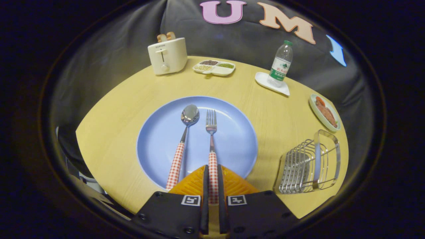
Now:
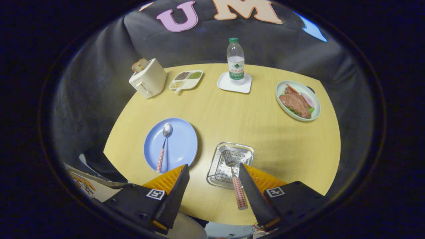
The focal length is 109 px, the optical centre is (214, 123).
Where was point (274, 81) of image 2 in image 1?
[305, 93]
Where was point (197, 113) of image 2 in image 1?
[236, 102]
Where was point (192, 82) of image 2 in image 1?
[224, 70]
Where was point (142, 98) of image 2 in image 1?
[151, 73]
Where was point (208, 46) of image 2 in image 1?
[242, 45]
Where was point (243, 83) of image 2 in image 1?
[280, 86]
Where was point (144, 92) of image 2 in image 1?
[159, 65]
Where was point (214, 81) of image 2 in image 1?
[250, 77]
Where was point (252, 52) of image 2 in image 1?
hidden
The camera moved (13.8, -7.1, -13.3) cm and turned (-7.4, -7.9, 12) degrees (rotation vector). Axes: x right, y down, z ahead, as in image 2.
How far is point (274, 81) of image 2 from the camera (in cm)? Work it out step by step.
Same point in image 1: (305, 93)
Lens distortion: too large to triangulate
Estimated depth: about 40.0 cm
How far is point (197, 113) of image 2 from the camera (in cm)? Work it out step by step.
Same point in image 1: (236, 102)
Lens distortion: small
Without the rotation = (236, 102) rotated by (7.4, 7.9, -12) degrees = (246, 80)
Parallax in x = 246 - 197 = 49 px
Pixels from centre = 246 - 214 = 32 px
Depth = (focal length * move right - pixels from centre * move ahead) / parallax = (109 * 13.8 - 32 * (-13.3)) / 49 = (1504.2 - (-425.6)) / 49 = 1929.8 / 49 = 39.4 cm
